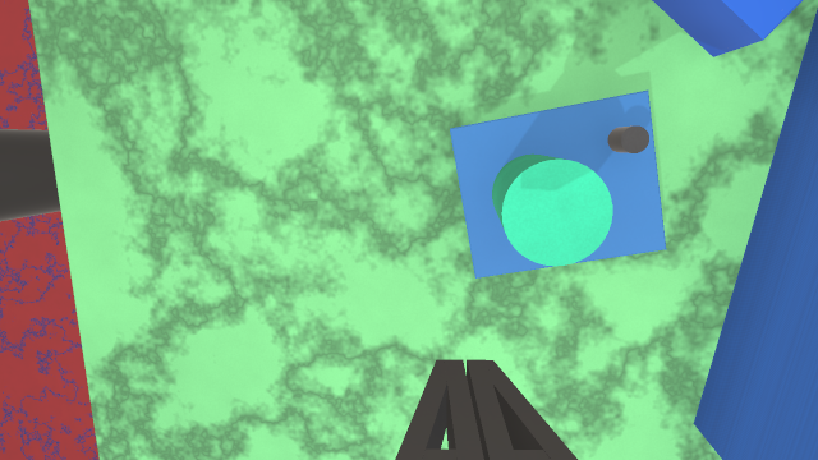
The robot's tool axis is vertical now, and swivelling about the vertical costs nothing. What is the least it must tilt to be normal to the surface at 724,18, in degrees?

90°.

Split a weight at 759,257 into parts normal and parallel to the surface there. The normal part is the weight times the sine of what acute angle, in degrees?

0°.

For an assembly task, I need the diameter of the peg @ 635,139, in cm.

1.0 centimeters.

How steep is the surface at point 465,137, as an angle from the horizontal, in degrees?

0°.

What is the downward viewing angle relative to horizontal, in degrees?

78°.

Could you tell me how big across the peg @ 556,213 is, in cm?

3.2 centimeters.

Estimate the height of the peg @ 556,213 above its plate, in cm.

6.0 centimeters.

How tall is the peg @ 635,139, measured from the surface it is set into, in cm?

1.8 centimeters.

